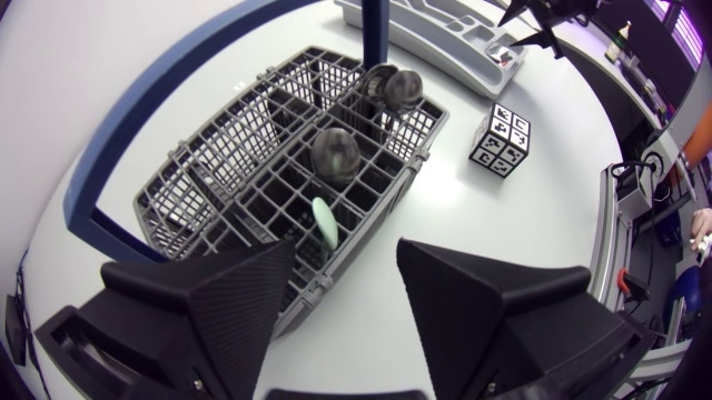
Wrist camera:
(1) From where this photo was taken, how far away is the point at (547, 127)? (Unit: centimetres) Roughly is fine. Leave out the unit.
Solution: 34
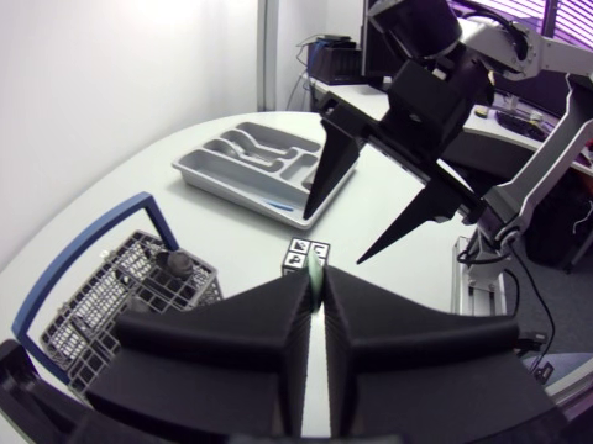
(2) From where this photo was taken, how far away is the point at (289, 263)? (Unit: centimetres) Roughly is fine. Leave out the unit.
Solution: 39
